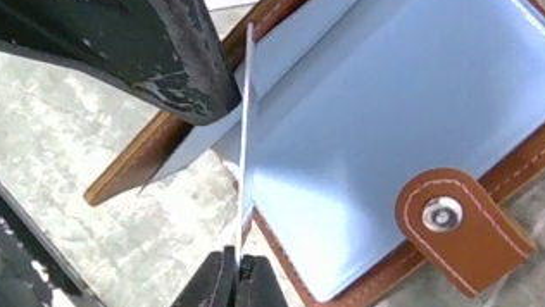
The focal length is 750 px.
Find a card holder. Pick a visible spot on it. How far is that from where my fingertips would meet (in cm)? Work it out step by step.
Where the fingertips would meet: pixel (238, 272), depth ≈ 14.9 cm
Card holder: pixel (444, 95), depth ≈ 19.7 cm
Forward = object depth - fingertip depth = 19.7 - 14.9 = 4.8 cm
Right of the fingertips ≈ 5.2 cm
Down from the fingertips ≈ -4.0 cm
Distance = √(forward² + right² + down²) = √(4.8² + 5.2² + (-4.0)²) = 8.1 cm
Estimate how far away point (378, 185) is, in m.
0.207
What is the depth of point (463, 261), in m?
0.179
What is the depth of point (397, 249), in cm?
20.6
